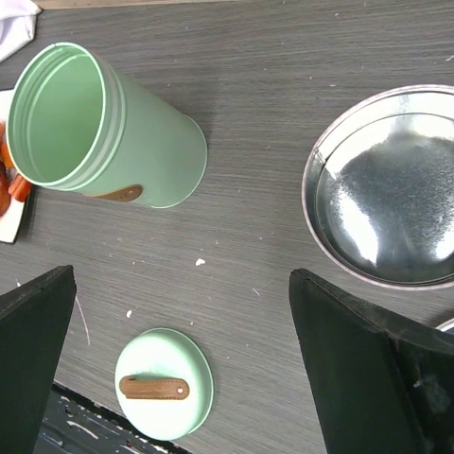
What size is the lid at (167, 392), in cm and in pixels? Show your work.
Physical size ≈ 10.2 cm
Edges: (139, 336), (188, 432)
Apparent size = √((188 − 139)² + (432 − 336)²) = 108 px
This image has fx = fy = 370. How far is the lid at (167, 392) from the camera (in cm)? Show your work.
Depth = focal length × physical size ÷ apparent size = 370 × 10.2 ÷ 108 = 34.9 cm
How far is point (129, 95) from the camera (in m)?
0.269
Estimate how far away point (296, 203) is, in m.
0.336
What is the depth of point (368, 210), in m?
0.303
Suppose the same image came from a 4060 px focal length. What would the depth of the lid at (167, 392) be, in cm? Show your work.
Depth = focal length × physical size ÷ apparent size = 4060 × 10.2 ÷ 108 = 383.4 cm
